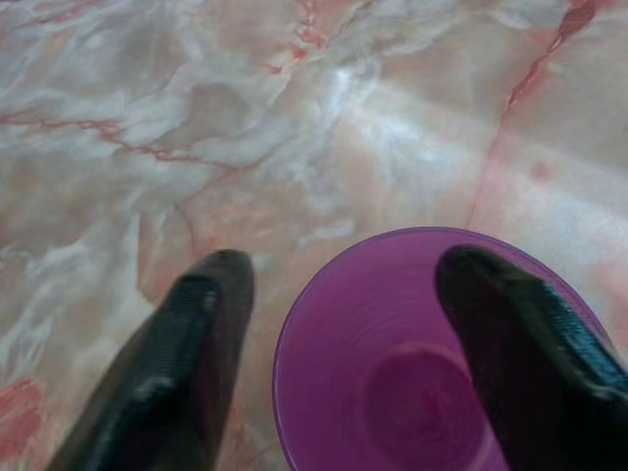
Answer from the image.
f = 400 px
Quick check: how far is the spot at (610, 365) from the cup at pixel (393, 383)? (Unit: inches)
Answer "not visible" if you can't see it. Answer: 4.2 inches
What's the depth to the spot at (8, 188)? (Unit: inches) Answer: 11.4 inches
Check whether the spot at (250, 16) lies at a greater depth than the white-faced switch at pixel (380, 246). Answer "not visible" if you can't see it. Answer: not visible
